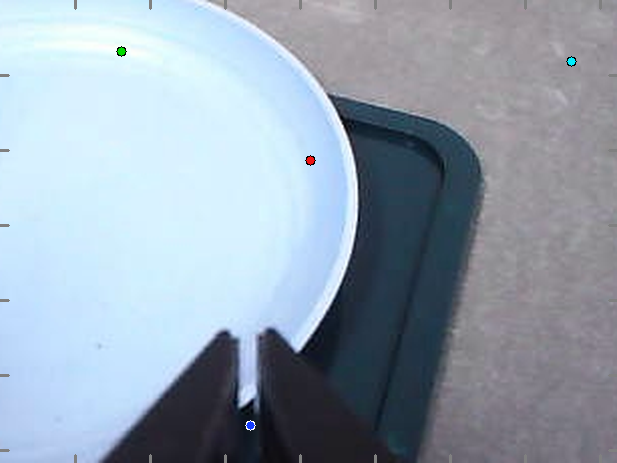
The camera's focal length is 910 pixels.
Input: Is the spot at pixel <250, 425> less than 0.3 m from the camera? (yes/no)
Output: Yes.
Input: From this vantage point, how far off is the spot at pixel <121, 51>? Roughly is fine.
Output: 0.33 m.
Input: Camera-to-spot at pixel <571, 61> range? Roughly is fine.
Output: 0.36 m.
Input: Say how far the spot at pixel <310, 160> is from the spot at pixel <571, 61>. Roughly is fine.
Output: 0.13 m.
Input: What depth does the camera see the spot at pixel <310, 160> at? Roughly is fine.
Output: 0.29 m.
